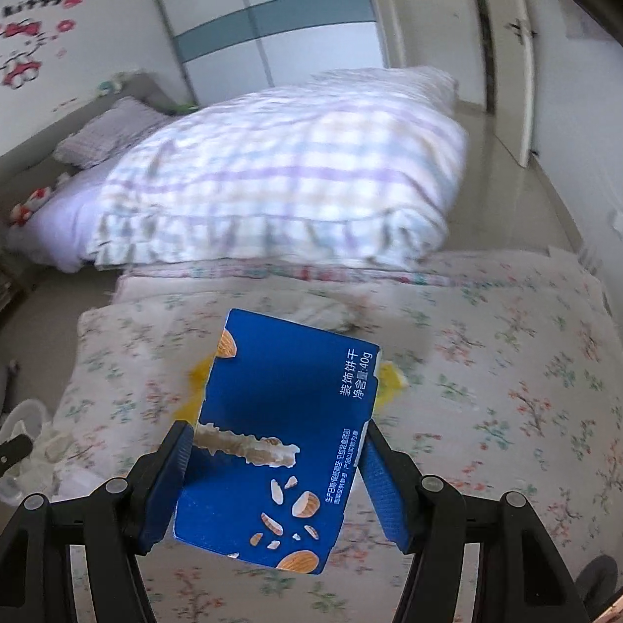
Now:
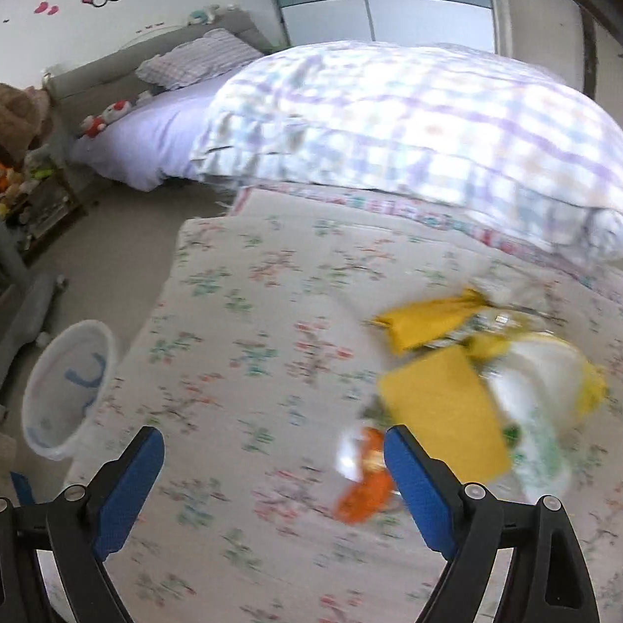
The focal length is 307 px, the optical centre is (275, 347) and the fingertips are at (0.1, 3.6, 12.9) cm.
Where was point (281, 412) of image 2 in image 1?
[139, 445]
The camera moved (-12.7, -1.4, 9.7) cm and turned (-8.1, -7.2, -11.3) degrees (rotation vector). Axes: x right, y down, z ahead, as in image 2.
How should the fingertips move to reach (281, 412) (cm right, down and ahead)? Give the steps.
Same point in image 1: (139, 445)
Lens distortion: too large to triangulate
Estimated depth ≈ 22.7 cm
Right of the camera = (x - centre x) * depth / focal length = (281 - 275) * 22.7 / 307 = 0.4 cm
Down from the camera = (y - centre y) * depth / focal length = (412 - 347) * 22.7 / 307 = 4.8 cm
Offset = (right, down, depth) - fingertips = (0.4, 4.8, 22.7) - (0.1, 3.6, 12.9) = (0.3, 1.2, 9.8) cm
Between the fingers? no
